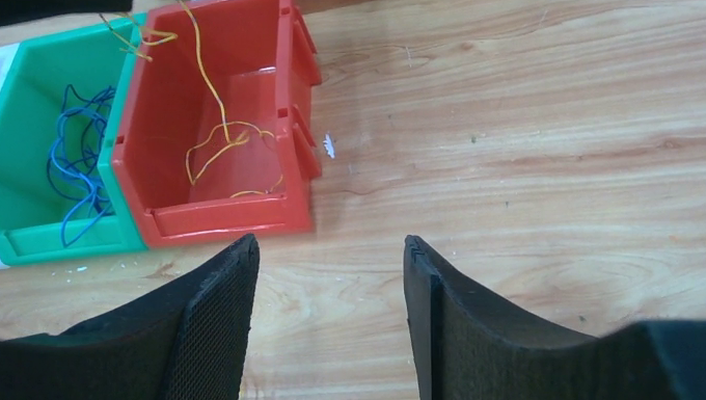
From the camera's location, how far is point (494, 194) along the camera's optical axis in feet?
0.985

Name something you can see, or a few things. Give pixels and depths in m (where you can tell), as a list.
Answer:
- red bin [229,215]: 0.294 m
- green bin [71,239]
- blue cables [81,165]

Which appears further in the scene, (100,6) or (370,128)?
(370,128)

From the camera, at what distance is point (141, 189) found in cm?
29.6

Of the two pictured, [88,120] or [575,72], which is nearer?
[575,72]

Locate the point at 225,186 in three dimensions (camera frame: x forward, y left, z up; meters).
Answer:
(0.350, 0.100, 0.011)

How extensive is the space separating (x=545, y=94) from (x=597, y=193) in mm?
84

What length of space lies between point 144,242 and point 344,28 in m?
0.245

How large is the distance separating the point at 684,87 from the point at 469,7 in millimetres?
170

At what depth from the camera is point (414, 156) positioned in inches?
12.85

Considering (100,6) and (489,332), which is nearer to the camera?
(489,332)

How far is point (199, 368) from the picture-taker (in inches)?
3.58

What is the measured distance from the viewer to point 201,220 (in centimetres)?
29.8

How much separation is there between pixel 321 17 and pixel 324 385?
0.315m

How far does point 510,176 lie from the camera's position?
0.995 ft

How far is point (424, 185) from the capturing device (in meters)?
0.315

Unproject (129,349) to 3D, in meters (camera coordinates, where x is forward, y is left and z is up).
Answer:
(0.062, 0.031, -0.021)

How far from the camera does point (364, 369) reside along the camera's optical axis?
0.895 ft
